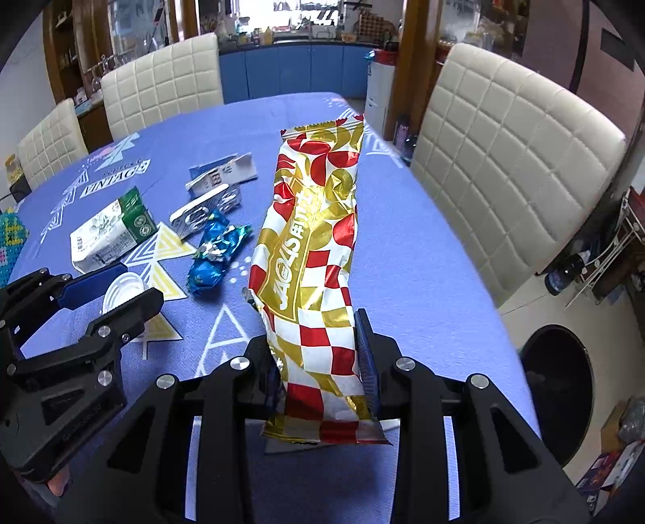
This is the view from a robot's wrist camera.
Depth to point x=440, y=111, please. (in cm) 40 centimeters from the camera.
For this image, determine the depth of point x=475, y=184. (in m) I'd estimate 0.37 meters.
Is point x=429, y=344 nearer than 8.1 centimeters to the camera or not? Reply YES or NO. NO
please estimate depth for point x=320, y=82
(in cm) It's roughly 240 centimeters from the lens.
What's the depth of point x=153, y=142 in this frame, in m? Point x=153, y=142 sits about 0.36 meters away.
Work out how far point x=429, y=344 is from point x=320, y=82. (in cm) Around 311 centimeters, point to point.
